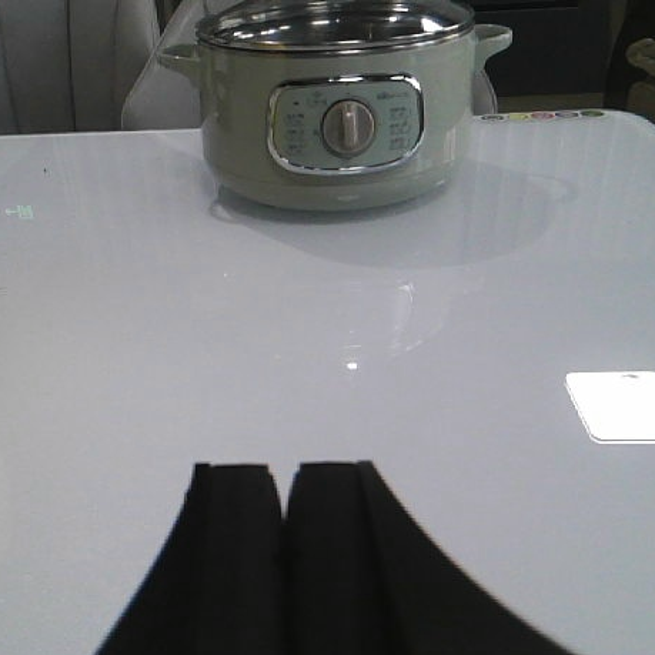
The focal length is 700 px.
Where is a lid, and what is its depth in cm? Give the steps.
Location: (296, 27)
Opposite edges: (197, 29), (472, 23)
Apparent size = sqrt((472 - 197)**2 + (29 - 23)**2) = 275 px
Real size ~ 23.2 cm
Distance = focal length * real size / apparent size = 700 * 23.2 / 275 = 59.1 cm
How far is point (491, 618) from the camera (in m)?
0.076
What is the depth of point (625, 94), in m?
1.786
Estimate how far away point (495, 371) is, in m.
0.410
